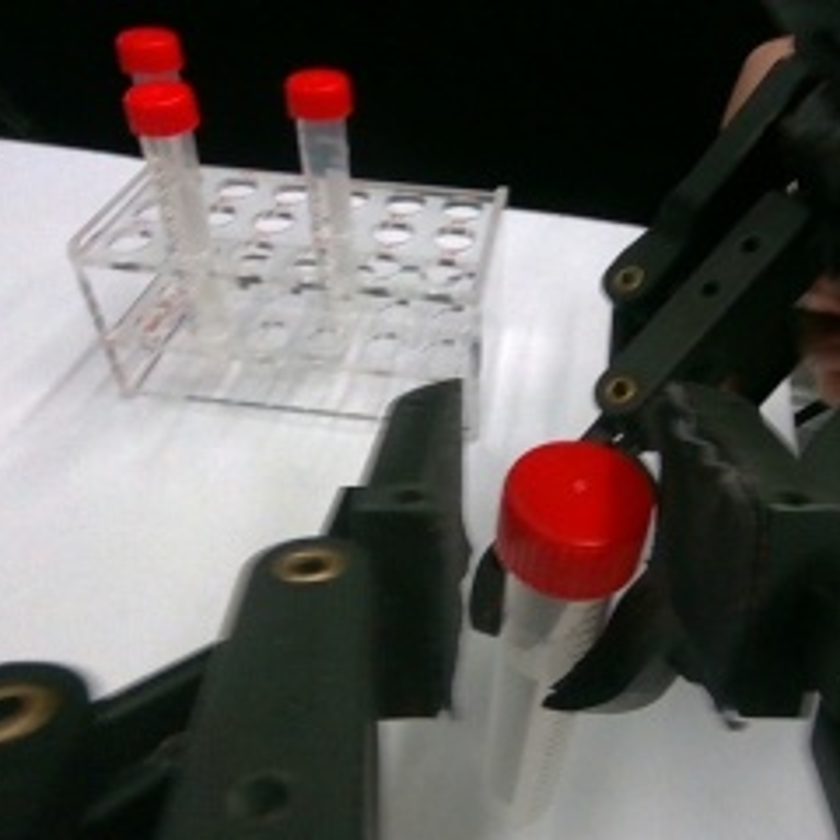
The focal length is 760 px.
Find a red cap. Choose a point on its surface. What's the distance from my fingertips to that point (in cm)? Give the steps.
Where the fingertips would meet: pixel (563, 465), depth ≈ 11.2 cm
Red cap: pixel (579, 488), depth ≈ 10.5 cm
Ahead = object depth - fingertip depth = 10.5 - 11.2 = -0.7 cm
Right of the fingertips ≈ 0.2 cm
Down from the fingertips ≈ 0.3 cm
Straight-line distance = √(ahead² + right² + down²) = √((-0.7)² + 0.2² + 0.3²) = 0.8 cm
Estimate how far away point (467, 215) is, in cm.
31.1
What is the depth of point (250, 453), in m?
0.302
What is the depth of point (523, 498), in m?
0.104
